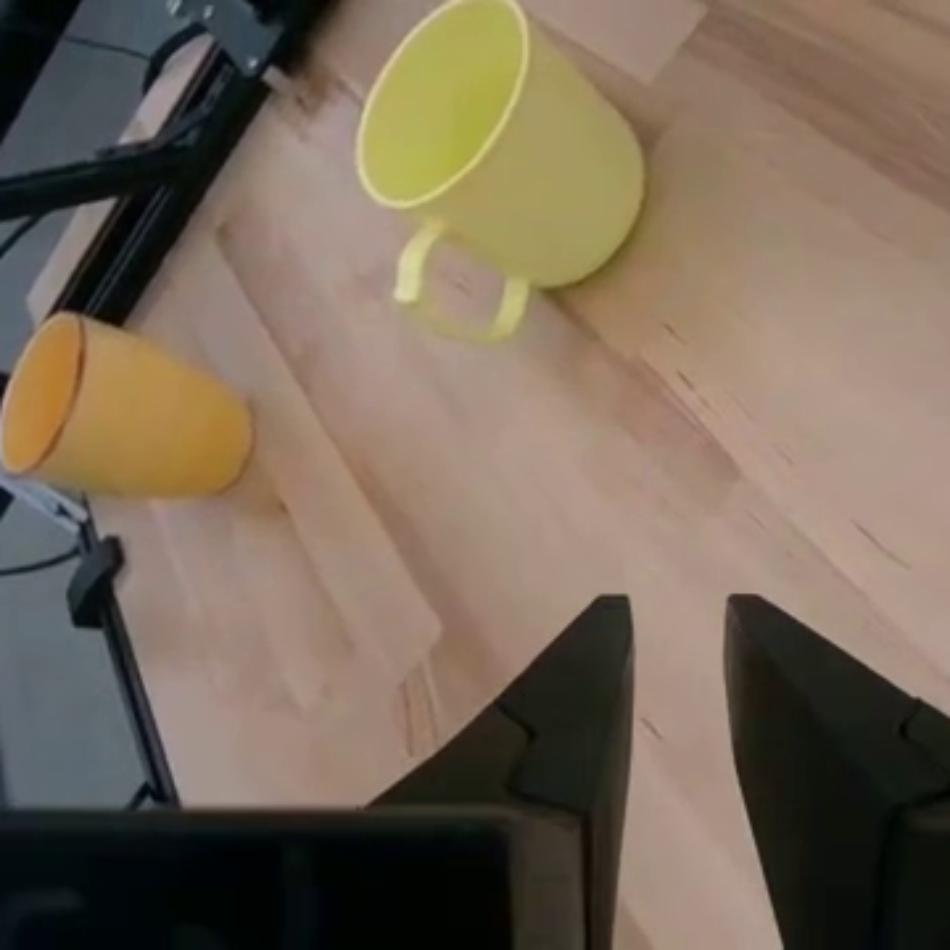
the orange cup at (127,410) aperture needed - 0.082 metres.
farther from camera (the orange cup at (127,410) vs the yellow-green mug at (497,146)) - The orange cup.
